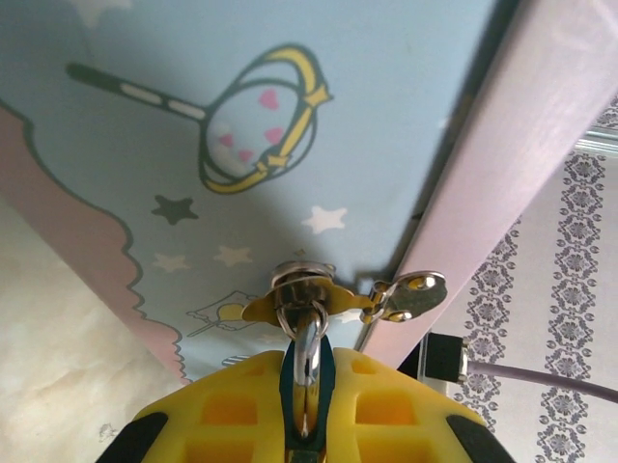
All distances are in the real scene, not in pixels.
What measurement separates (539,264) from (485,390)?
238 mm

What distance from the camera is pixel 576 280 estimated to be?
651 mm

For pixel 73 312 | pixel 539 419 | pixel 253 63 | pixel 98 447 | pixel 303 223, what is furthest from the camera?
pixel 539 419

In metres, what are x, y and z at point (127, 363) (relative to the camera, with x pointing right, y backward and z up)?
(-0.077, -0.166, -0.057)

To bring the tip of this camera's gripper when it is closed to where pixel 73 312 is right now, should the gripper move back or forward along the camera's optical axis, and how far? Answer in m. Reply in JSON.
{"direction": "forward", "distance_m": 0.031}

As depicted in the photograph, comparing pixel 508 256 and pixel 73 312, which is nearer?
pixel 73 312

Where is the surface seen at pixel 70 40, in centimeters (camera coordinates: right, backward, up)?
(-2.6, -4.2, 2.2)

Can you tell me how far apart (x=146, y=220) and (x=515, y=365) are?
0.714 metres

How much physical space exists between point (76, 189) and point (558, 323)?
76.0 centimetres

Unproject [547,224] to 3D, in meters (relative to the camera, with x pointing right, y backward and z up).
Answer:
(0.441, -0.679, 0.019)

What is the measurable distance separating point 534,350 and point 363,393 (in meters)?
0.694

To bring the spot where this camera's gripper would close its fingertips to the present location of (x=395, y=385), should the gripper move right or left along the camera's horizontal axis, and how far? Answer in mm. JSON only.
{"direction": "right", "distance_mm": 17}

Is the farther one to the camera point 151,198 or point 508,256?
point 508,256

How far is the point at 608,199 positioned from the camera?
679mm

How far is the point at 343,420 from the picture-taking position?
6.2cm

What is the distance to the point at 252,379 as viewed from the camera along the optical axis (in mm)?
76

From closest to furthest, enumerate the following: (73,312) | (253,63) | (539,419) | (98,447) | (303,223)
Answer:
(253,63) < (303,223) < (73,312) < (98,447) < (539,419)

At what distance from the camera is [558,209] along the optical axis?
0.683 m

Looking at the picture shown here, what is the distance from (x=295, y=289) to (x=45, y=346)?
0.090 metres

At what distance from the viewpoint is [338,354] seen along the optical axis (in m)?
0.088

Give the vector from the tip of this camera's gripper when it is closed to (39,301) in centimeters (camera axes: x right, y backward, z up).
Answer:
(-7.7, -1.5, 1.5)

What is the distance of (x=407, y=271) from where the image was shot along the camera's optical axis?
74 mm

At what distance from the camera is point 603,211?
2.212 feet

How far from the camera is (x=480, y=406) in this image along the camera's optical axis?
0.617 meters

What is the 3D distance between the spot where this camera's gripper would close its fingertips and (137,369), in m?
0.116

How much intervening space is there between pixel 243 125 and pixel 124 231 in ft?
0.108

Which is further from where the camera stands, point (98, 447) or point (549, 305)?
point (549, 305)
